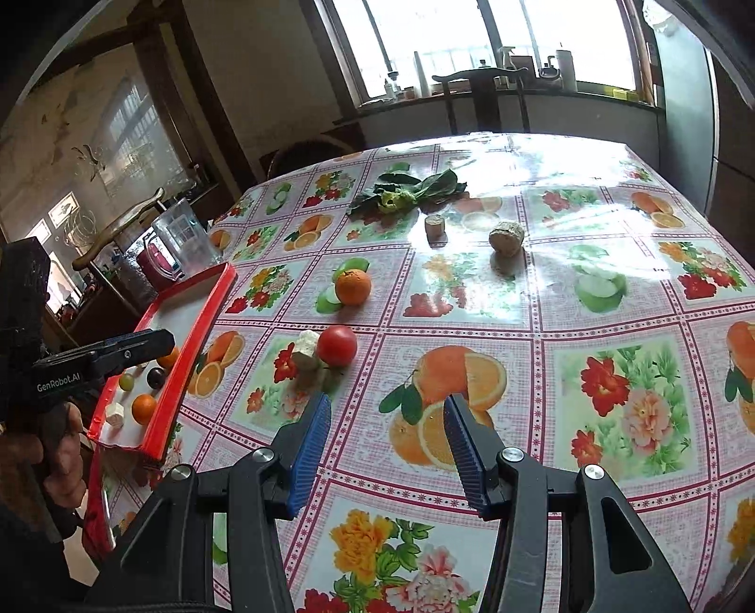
[request] How wide is the orange near 355,284 from the gripper's point of view?
[reply] 0.033 m
[request] Width of the tomato near 336,343 greater than 0.044 m? True or false?
[reply] false
[request] So how far away from us is the orange near 355,284 in this picture?
[reply] 0.259 m
[request] How far is the tomato near 336,343 away from the tray near 187,307?
[reply] 0.341 m
